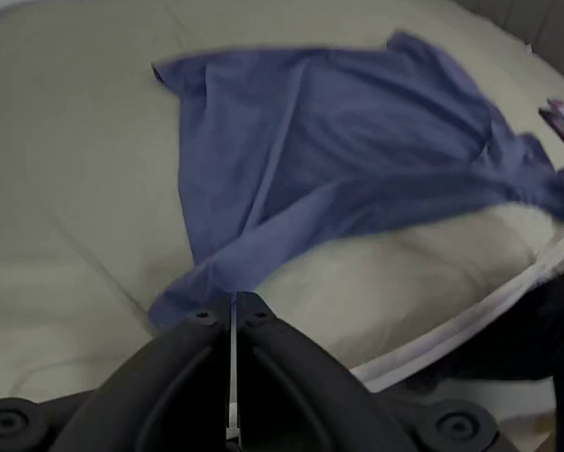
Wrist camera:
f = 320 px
sensor-to-spot at x=275, y=338 distance:
3.4 inches
the spot at x=472, y=171 ↔ the spot at x=340, y=304 distance:
9.3 inches
the spot at x=153, y=311 depth:
8.9 inches
distance the spot at x=219, y=183 to the spot at x=275, y=338:
9.5 inches
lens-to-spot at x=192, y=27 distance:
20.5 inches
the spot at x=340, y=304 camera depth:
10.3 inches
the spot at x=139, y=290 depth from viewpoint:
9.3 inches
